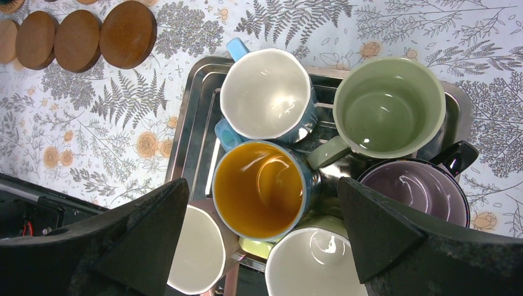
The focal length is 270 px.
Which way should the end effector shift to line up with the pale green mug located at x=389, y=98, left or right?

right

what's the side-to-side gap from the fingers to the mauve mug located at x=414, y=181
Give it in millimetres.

159 millimetres to the right

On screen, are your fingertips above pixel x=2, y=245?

yep

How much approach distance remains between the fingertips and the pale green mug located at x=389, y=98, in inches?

about 6.1 inches

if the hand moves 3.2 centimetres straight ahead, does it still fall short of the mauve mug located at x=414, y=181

yep

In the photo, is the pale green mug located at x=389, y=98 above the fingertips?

yep

